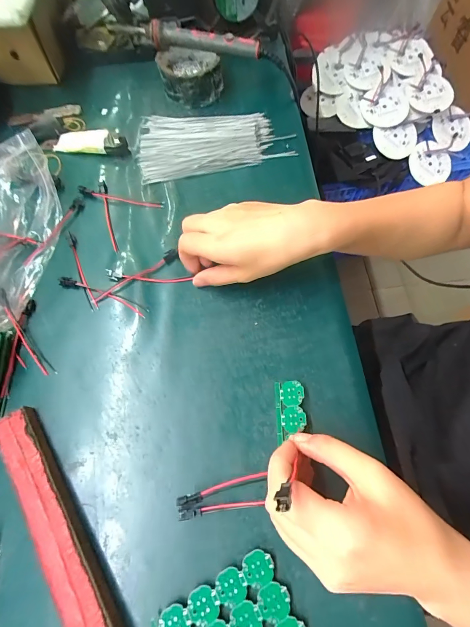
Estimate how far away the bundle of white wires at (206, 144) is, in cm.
40.5
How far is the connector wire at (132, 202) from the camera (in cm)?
37.3
